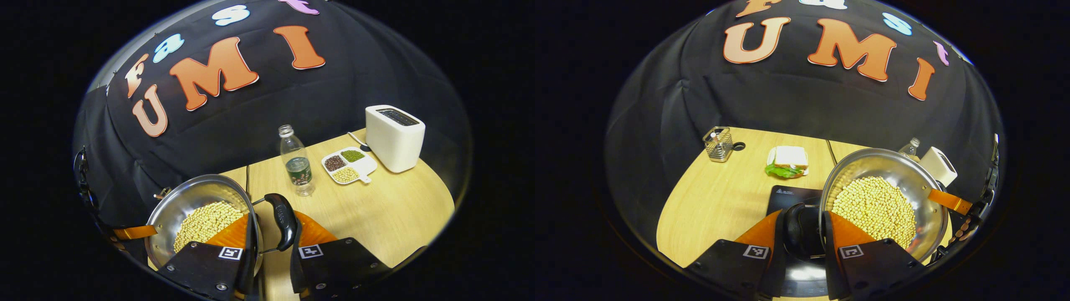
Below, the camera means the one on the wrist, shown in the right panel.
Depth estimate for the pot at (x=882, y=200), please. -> Estimated at 18.0 cm.
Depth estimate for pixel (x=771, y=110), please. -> Estimated at 58.7 cm.
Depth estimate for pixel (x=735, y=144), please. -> Estimated at 49.2 cm.
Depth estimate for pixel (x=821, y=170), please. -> Estimated at 44.8 cm.
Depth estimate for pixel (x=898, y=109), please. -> Estimated at 52.1 cm.
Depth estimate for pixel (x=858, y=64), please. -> Estimated at 39.4 cm.
